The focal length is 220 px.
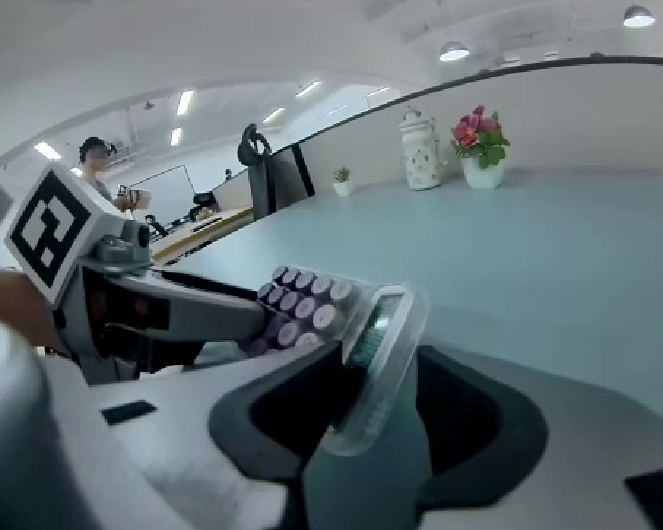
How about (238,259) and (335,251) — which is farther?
(238,259)

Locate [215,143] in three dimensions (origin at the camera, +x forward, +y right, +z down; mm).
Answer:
(4557, -2835, -2704)

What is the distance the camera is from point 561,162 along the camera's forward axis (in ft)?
0.915

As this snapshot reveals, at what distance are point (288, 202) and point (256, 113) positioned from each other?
4.796 metres

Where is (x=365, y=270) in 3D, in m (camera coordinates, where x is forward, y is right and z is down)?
(0.256, 0.040, 0.007)

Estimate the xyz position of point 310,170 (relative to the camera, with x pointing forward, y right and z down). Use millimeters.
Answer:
(907, -102, -407)

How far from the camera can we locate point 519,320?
11.9cm

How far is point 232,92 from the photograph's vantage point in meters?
3.373

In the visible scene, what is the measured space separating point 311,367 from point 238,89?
4967 millimetres

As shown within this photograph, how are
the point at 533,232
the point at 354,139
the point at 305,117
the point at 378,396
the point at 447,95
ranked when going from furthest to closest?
the point at 305,117, the point at 354,139, the point at 447,95, the point at 533,232, the point at 378,396

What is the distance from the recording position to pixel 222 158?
4731 mm

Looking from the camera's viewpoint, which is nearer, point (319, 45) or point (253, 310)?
point (253, 310)

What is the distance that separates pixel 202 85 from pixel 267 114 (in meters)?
3.354

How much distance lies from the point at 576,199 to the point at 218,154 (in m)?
5.947

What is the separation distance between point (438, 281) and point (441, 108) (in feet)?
1.620

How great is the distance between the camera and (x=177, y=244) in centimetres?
112.3

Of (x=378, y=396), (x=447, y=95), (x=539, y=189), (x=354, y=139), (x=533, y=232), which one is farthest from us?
(x=354, y=139)

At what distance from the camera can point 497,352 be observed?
111 mm

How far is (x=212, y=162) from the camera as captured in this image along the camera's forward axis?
15.146 feet

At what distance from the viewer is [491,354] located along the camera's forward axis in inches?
4.43

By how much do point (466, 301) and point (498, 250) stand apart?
0.085 metres

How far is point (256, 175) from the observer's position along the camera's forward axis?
103.1cm

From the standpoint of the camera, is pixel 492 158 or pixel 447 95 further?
pixel 447 95
